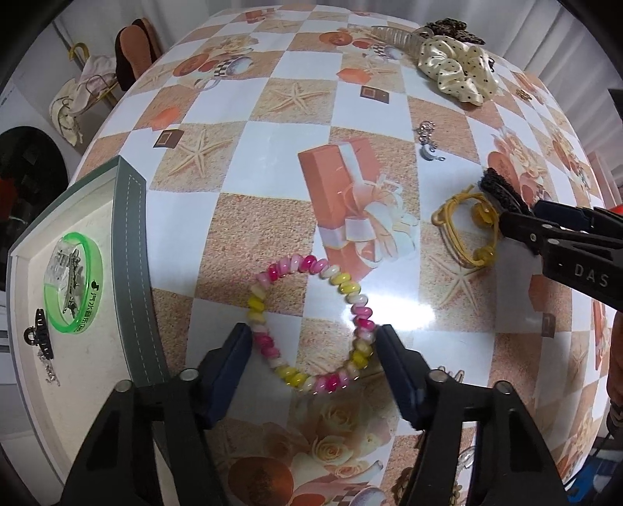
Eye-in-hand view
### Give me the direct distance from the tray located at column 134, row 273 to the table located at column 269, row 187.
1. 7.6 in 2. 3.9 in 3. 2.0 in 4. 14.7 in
2. 3.9 in

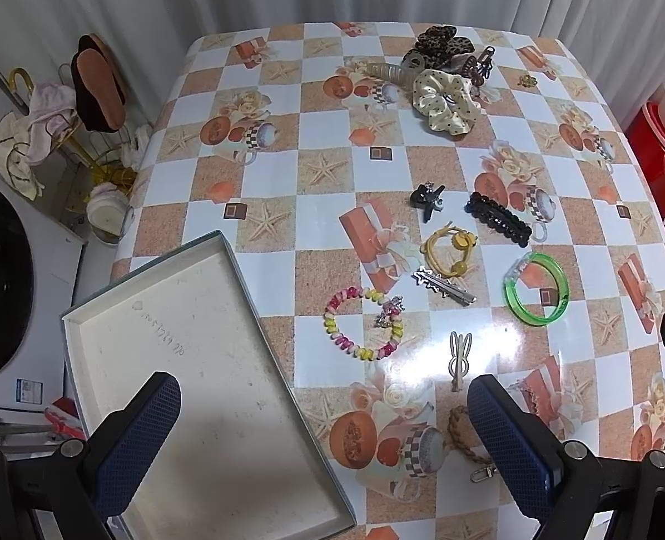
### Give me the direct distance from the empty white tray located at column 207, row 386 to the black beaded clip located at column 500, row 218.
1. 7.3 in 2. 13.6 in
2. 13.6 in

